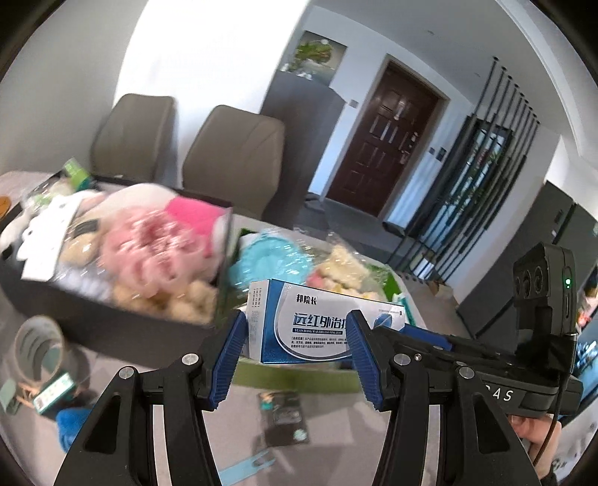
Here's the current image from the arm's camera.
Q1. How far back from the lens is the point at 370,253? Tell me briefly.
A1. Maybe 87.2 inches.

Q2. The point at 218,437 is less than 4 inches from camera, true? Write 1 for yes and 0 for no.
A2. 0

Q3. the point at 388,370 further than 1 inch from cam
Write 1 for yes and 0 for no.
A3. 1

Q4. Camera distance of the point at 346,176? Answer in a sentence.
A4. The point at 346,176 sits about 108.9 inches away.

